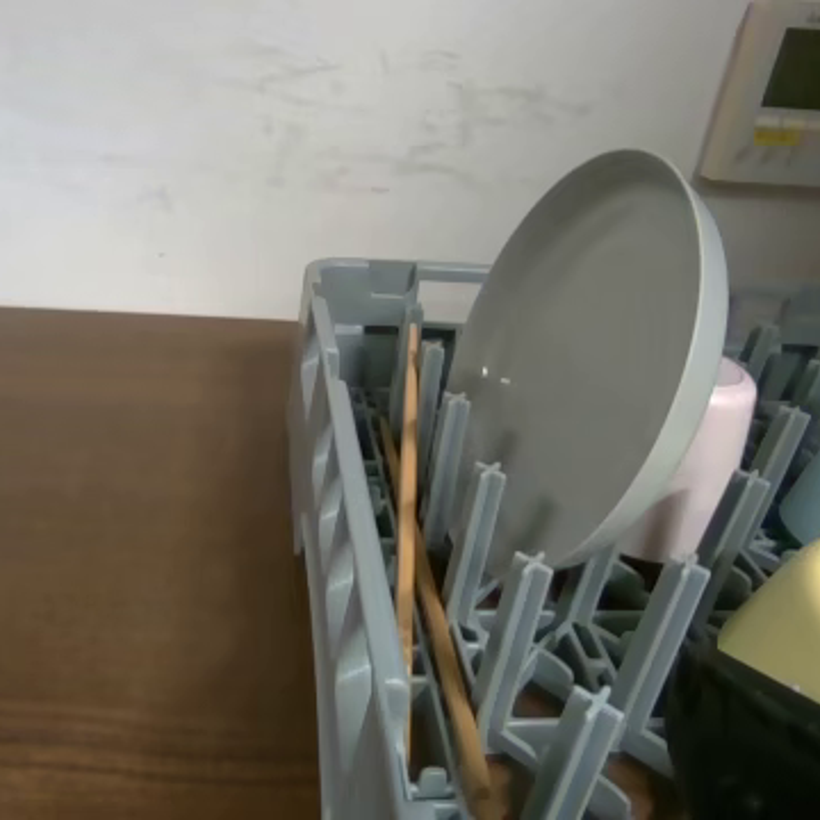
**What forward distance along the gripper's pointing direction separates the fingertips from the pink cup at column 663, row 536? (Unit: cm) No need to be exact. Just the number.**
21

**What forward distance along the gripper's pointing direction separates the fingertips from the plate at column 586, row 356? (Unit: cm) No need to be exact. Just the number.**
23

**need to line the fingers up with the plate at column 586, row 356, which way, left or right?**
right

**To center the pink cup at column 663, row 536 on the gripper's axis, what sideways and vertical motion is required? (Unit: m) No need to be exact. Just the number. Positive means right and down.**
[0.16, 0.12]

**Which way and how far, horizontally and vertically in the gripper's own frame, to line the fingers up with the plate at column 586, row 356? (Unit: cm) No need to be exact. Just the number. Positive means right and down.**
[12, 4]

